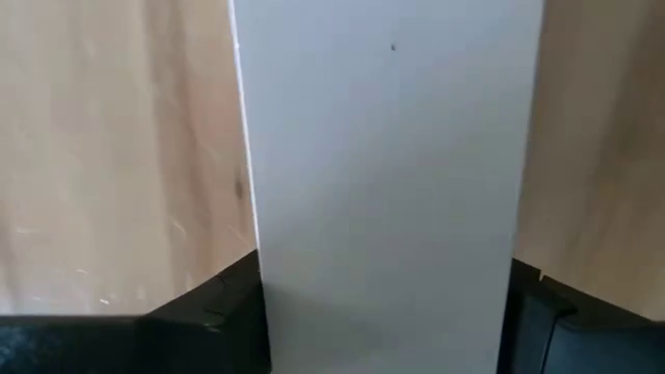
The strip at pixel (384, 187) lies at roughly 6.3 centimeters from the camera.
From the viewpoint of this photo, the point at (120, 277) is 15.3 centimeters away.
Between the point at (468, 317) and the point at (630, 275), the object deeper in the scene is the point at (630, 275).
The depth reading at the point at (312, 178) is 6.3 centimeters.
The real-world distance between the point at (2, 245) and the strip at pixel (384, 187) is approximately 19.2 centimeters.
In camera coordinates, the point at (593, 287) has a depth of 12.6 centimeters.
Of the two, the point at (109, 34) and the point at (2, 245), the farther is the point at (2, 245).
